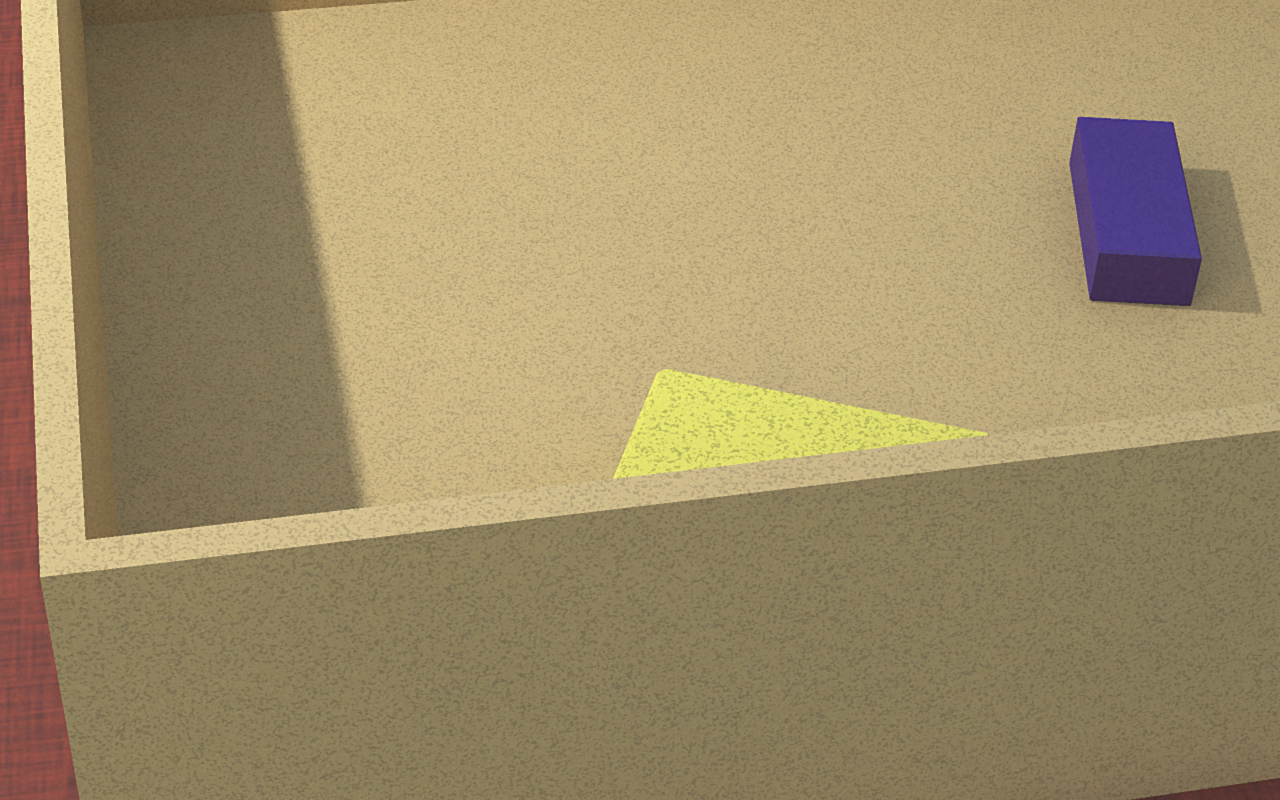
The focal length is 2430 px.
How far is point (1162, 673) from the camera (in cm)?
57.1
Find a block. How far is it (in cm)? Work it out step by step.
Pixel: (1134, 212)
Endpoints: (1078, 219), (1189, 203)
Size in the image = sqrt((1189 - 1078)^2 + (219 - 203)^2) = 112 px
Actual size: about 3.4 cm
Depth = focal length * actual size / size in the image = 2430 * 3.4 / 112 = 73.8 cm
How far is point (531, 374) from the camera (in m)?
0.711
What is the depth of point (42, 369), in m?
0.526
